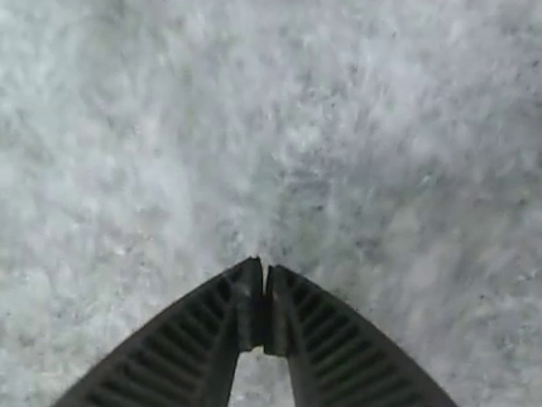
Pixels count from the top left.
<question>Tell me the distance from the viewpoint to pixel (167, 396). Give it in centimeters.</question>
<answer>Approximately 8.9 cm</answer>
<question>What's the camera's distance to pixel (519, 171) (centimeters)?</question>
<answer>Approximately 12.0 cm</answer>
<question>If I'm looking through this camera, how far away is pixel (241, 209) (centimeters)?</question>
<answer>Approximately 12.3 cm</answer>
<question>Say the depth of pixel (137, 147). Give it in centimeters.</question>
<answer>Approximately 11.9 cm</answer>
